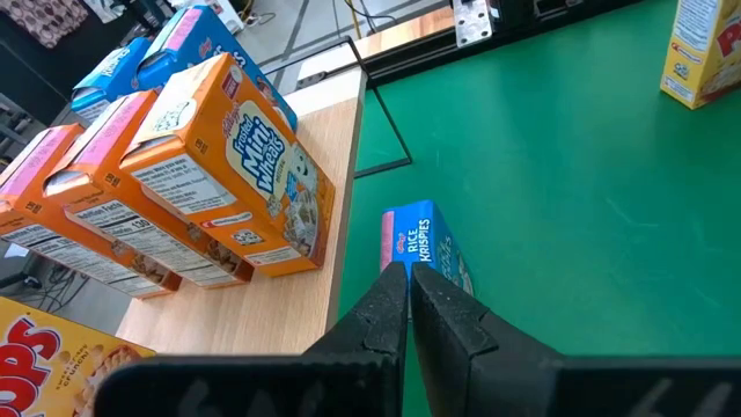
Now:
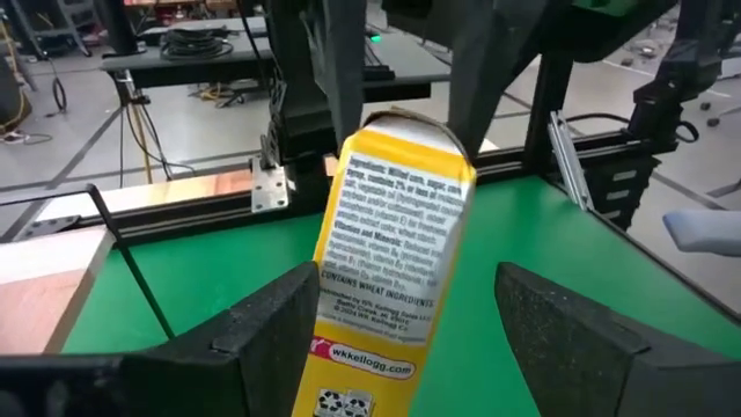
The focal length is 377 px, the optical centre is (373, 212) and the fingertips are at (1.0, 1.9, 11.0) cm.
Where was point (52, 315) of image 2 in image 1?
[349, 126]
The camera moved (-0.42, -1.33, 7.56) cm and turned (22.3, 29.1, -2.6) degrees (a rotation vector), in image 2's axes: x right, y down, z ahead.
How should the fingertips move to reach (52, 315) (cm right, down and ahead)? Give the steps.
In image 1: (349, 126)
Lens distortion: small
Corrected for the turn = (349, 126) rotated by (-22.3, -29.1, 2.6) degrees = (131, 270)
Shift in x = 131 - 52 = 79 px
Pixels from centre = 131 - 373 = -242 px
Depth = (focal length × move right - pixels from centre × move ahead) / shift = (377 × (-0.42) - (-242) × 7.56) / 79 = (-158.34 - (-1829.52)) / 79 = 1671.18 / 79 = 21.2 cm
Right of the camera ≈ -18.4 cm
Down from the camera ≈ 5.9 cm
From the fingertips = (right, down, depth) - fingertips = (-18.4, 5.9, 21.2) - (1.0, 1.9, 11.0) = (-19.4, 4.0, 10.2) cm
Between the fingers? no
